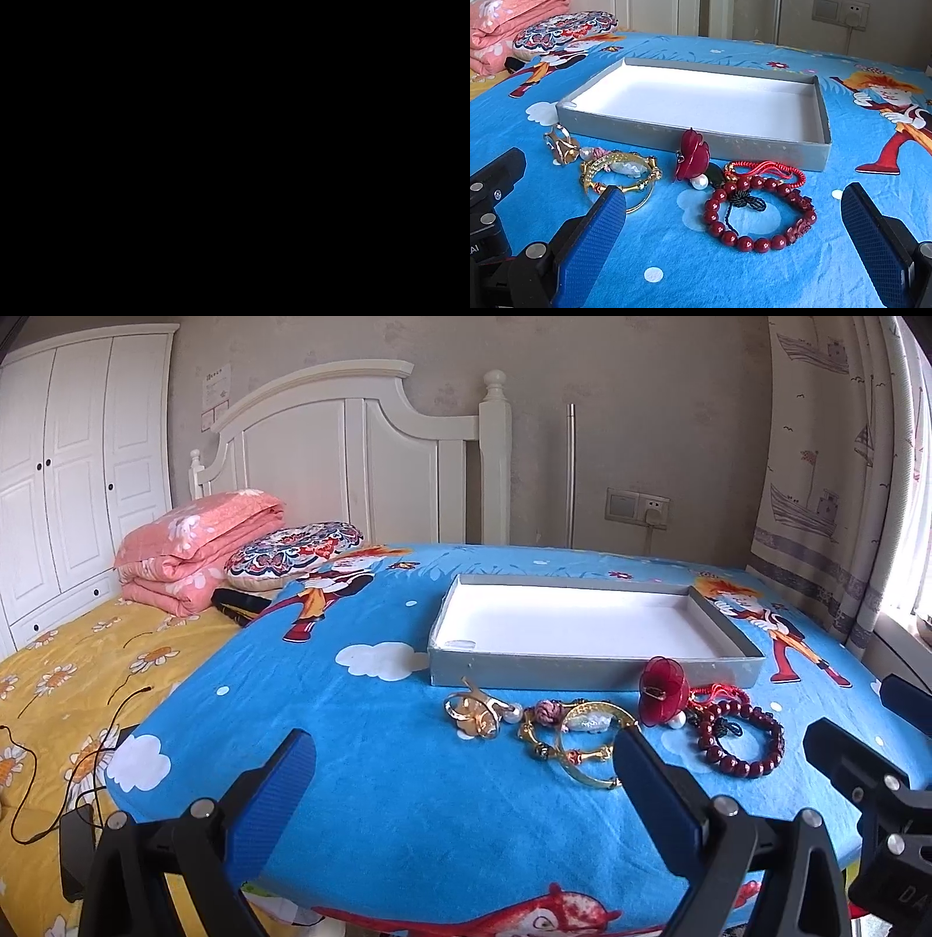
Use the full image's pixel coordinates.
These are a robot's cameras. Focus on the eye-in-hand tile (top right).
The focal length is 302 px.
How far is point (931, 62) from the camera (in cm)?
60.4
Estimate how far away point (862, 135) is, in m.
0.334
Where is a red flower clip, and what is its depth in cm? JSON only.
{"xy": [692, 161], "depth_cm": 23.6}
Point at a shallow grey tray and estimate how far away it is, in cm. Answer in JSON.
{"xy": [810, 151], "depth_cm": 26.1}
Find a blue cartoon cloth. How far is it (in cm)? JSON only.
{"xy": [817, 292], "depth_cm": 16.3}
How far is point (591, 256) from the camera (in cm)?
7.8
